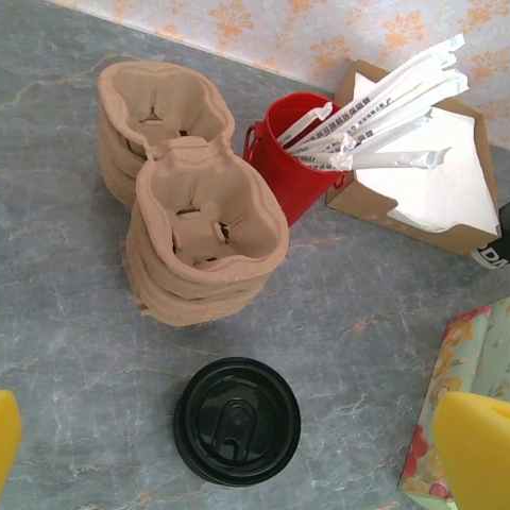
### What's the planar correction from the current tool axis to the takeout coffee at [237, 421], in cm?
right 1.0 centimeters, down 18.5 centimeters

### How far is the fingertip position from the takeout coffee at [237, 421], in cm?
about 25.0 centimeters

